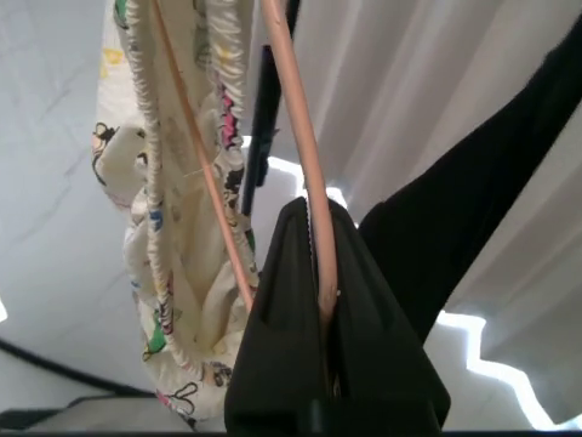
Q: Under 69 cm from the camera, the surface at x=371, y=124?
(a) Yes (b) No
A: (b)
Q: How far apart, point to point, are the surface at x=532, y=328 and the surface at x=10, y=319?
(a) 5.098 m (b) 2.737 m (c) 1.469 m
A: (c)
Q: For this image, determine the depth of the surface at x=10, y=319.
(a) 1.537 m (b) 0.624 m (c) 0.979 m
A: (c)
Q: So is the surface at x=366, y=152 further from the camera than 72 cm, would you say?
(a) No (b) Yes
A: (b)
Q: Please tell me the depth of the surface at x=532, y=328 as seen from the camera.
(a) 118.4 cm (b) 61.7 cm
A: (a)
